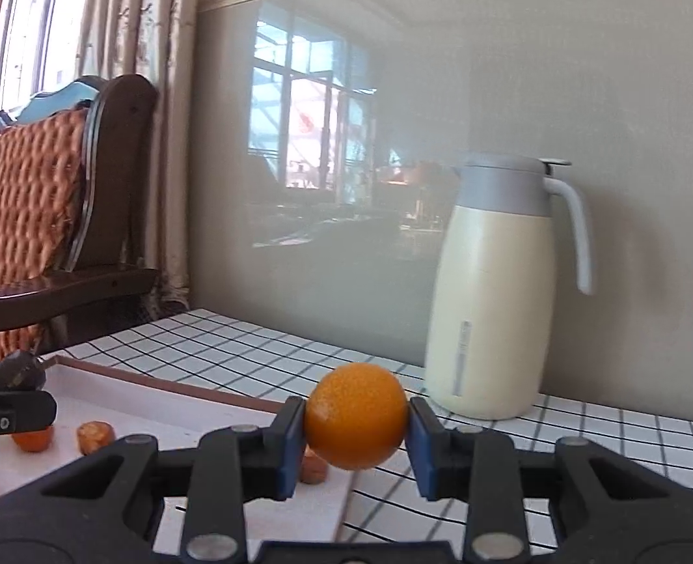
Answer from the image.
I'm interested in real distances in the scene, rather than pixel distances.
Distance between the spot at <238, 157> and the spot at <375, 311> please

34.0 cm

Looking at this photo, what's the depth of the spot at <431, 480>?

9.6 cm

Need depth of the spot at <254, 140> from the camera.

74.7 cm

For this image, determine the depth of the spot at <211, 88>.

77.7 cm

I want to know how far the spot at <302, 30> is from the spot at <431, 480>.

72.6 cm

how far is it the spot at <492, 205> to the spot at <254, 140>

44.0 cm

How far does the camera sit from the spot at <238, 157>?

76.7 cm

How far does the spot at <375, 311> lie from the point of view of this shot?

68.2 cm

